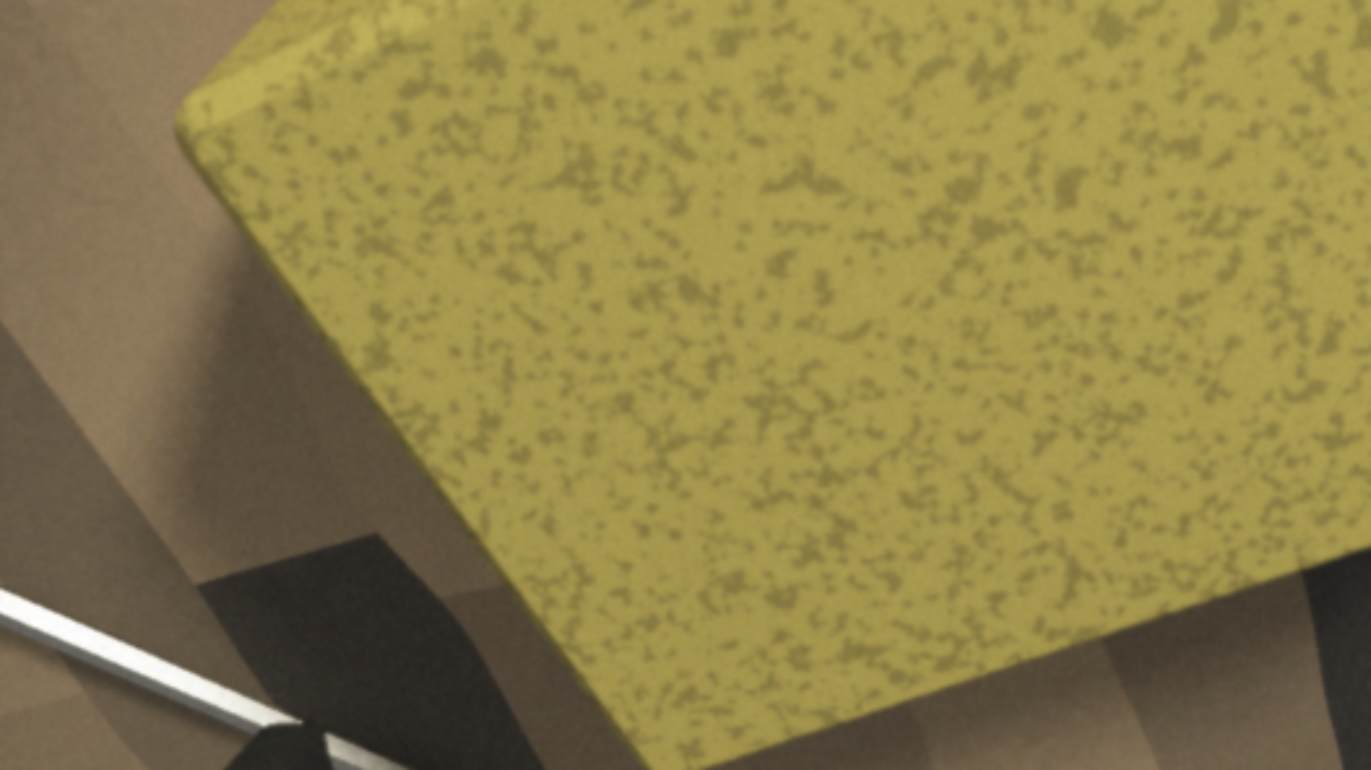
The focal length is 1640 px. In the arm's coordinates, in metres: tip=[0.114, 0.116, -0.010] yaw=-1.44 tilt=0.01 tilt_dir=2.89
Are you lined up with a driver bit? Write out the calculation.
Driver bit: pixel (199, 690)
Where the gripper would land: (876, 534)
Error right in the picture ≈ -0.075 m
Error up in the picture ≈ -0.021 m
Picture right, in the arm's axes = (cos(yaw), sin(yaw)) = (cos(-1.44), sin(-1.44)) = (0.130, -0.991)
Picture up, in the arm's axes = (-sin(yaw), cos(yaw)) = (0.991, 0.130)
Move = error right × picture right + error up × picture up = -0.075 × (0.130, -0.991) + (-0.021) × (0.991, 0.130) = (-0.031, 0.072) m
Target = tip + move = (0.114, 0.116) + (-0.031, 0.072) = (0.083, 0.188) m
Length of the move = √((-0.031)² + 0.072²) = 0.078 m
Lined up (within 0.02 m)? 0.078 ≥ 0.02, so no
